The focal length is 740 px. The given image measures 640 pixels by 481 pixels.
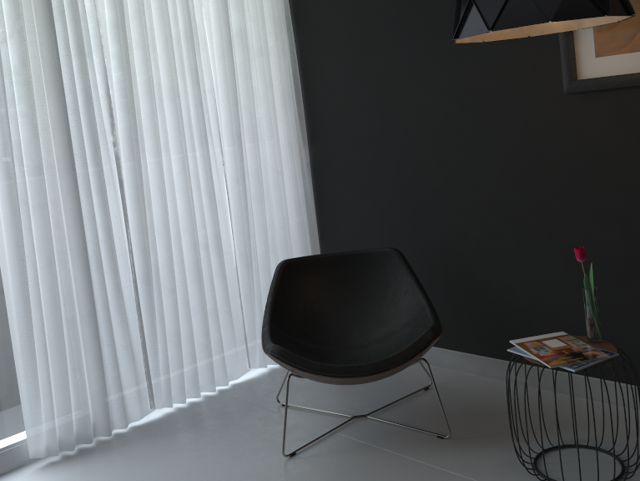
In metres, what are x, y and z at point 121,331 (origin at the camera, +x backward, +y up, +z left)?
(-3.49, -0.43, 0.94)

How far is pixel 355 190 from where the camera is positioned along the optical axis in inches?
161

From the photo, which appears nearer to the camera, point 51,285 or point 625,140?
point 625,140

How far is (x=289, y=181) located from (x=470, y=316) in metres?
1.24

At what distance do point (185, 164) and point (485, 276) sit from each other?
1.56 meters

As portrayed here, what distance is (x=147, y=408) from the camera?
363cm

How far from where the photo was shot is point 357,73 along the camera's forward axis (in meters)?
3.89

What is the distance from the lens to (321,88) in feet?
13.5

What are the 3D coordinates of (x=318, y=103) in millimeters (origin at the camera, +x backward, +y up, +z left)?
(-4143, 776, 9)

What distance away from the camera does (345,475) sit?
2.90 m

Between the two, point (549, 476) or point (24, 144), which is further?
point (24, 144)

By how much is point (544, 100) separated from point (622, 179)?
0.46 metres

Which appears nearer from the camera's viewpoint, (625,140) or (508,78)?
(625,140)

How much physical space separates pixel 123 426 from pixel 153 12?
78.6 inches

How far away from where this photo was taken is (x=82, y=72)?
326cm

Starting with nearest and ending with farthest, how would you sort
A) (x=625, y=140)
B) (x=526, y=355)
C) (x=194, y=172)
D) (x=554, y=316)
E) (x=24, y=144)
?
(x=526, y=355), (x=625, y=140), (x=24, y=144), (x=554, y=316), (x=194, y=172)

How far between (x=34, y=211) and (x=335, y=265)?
1.42 meters

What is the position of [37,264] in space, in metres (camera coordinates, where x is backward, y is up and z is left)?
(-3.24, -0.10, 1.24)

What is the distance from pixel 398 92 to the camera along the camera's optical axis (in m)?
3.72

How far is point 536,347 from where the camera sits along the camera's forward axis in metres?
2.72

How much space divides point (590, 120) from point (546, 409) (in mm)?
1245

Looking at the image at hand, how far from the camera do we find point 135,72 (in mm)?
3451

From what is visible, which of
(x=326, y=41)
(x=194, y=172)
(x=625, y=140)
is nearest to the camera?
(x=625, y=140)
